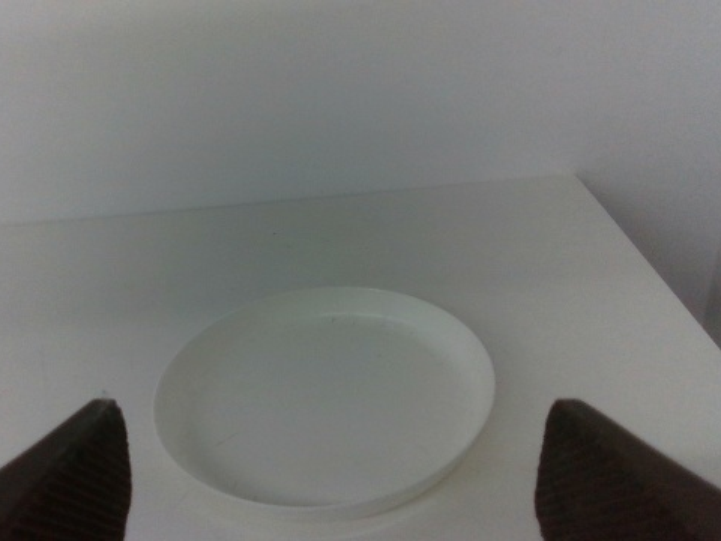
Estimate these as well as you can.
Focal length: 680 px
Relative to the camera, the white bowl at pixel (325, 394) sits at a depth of 382 mm.
